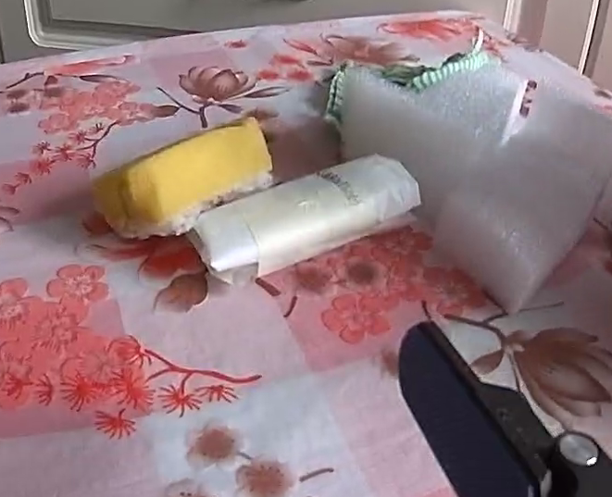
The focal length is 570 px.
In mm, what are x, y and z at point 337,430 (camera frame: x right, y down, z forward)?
(12, 58, 176)

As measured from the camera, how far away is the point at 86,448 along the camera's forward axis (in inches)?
6.25

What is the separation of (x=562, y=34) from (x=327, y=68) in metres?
0.301

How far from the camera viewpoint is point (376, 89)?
0.803 ft

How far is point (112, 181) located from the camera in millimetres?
205

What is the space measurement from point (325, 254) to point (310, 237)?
0.025 metres

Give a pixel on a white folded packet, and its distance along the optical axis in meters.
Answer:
[307,226], 0.213 meters

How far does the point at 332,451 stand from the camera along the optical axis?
17.1cm

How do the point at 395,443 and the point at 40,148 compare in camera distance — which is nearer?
the point at 395,443

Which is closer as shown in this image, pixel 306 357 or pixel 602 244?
pixel 306 357

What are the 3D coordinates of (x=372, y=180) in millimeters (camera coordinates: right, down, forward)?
(27, -26, 229)

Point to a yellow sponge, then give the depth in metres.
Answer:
[182,175], 0.203 metres

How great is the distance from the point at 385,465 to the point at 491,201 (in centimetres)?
11.2

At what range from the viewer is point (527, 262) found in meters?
0.210

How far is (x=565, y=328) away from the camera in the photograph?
0.709ft

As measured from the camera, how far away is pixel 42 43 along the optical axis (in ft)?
2.125

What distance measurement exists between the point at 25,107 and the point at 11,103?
0.013 metres

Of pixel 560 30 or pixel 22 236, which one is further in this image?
pixel 560 30

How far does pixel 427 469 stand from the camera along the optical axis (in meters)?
0.168
